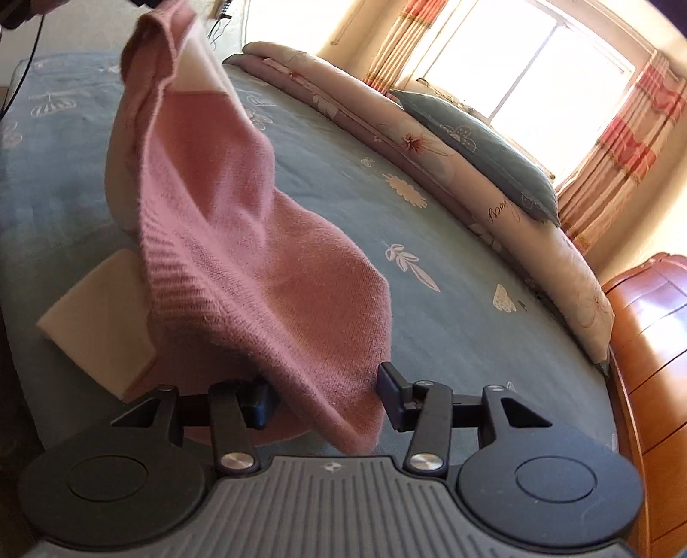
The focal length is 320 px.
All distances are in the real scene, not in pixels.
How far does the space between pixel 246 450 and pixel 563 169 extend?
2.678 metres

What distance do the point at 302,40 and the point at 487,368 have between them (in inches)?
100.60

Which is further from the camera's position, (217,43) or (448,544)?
(217,43)

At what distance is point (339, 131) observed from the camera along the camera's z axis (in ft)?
3.194

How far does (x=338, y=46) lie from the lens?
6.980 ft

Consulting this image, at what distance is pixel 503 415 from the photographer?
7.0 centimetres

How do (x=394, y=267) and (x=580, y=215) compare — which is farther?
(x=580, y=215)

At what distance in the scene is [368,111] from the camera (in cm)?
96.0

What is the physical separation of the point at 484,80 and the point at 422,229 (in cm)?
230.6

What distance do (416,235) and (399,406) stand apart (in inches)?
22.57

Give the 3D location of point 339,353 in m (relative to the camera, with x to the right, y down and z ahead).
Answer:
(0.002, 0.025, 0.137)

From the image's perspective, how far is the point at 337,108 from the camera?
1.024 metres

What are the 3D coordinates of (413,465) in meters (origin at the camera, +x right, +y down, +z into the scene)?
(0.016, 0.034, 0.056)

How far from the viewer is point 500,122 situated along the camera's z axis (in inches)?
79.89

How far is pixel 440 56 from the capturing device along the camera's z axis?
207.6 cm

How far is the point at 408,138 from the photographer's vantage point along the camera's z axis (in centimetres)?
90.5

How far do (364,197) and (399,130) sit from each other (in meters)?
0.453

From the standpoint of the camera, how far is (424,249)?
600 mm

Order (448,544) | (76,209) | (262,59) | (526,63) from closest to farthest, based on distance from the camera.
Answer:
(448,544)
(76,209)
(262,59)
(526,63)

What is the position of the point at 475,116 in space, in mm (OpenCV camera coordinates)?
(1135, -1428, 2095)

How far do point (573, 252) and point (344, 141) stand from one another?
2.735 ft

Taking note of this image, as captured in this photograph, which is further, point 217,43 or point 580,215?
point 580,215

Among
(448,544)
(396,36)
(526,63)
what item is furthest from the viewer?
(396,36)
